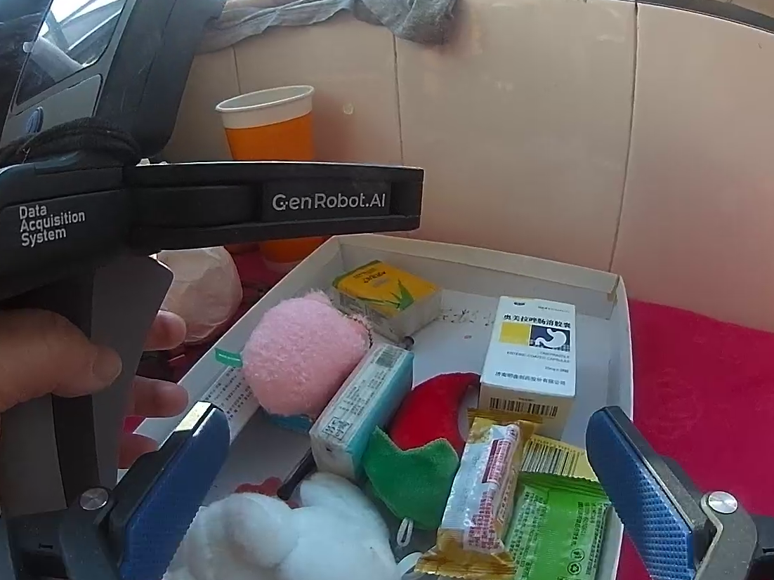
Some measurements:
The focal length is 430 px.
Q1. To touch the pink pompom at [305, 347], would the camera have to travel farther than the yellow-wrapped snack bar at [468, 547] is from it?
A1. Yes

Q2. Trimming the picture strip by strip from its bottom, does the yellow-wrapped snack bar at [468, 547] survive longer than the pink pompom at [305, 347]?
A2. No

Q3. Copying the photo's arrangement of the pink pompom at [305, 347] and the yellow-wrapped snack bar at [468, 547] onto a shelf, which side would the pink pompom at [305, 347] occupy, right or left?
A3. Left

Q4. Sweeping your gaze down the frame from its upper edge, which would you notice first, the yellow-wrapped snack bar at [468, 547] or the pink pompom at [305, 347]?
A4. The pink pompom

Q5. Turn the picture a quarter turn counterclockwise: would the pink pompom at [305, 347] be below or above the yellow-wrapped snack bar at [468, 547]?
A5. Below

